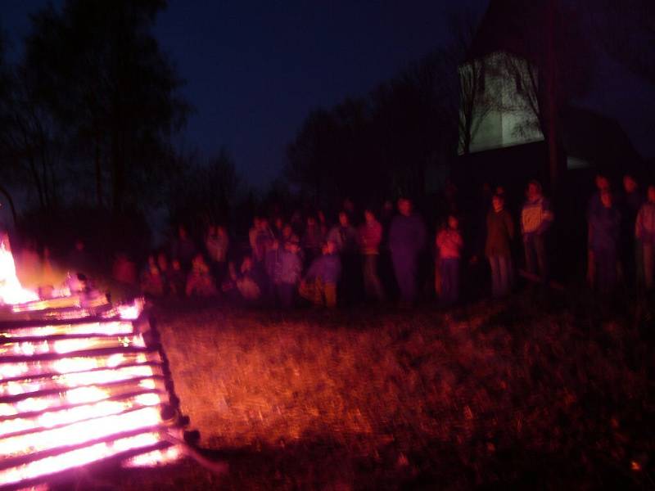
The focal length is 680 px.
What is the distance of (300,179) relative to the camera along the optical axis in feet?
115

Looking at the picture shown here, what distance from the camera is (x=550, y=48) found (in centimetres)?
1504

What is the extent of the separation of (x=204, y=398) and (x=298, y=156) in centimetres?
2611

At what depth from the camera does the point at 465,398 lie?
7.76 meters

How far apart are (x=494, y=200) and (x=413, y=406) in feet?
14.7

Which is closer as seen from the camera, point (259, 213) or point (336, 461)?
point (336, 461)

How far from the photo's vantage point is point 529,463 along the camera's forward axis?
6.21 meters

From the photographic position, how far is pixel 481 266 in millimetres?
12828

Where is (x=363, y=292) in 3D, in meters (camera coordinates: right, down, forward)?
(0.69, 0.91, 13.19)

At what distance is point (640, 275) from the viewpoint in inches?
386

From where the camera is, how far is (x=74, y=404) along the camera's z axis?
668cm

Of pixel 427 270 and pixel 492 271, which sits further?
pixel 427 270

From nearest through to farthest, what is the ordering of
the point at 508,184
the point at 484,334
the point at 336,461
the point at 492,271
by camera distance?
the point at 336,461 → the point at 484,334 → the point at 492,271 → the point at 508,184

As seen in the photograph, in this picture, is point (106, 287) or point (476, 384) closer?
point (476, 384)

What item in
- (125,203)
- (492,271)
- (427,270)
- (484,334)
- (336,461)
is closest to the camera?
(336,461)

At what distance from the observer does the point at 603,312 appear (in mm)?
8617

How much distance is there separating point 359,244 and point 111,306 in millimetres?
5584

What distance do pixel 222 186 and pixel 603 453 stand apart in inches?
1271

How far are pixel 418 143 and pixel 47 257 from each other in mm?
15882

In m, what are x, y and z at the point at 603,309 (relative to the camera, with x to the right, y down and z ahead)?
(3.52, 0.82, 8.65)

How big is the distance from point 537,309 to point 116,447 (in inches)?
226

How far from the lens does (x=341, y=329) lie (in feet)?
35.0

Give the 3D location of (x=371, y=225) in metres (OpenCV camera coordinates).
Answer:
(0.81, -0.37, 12.48)
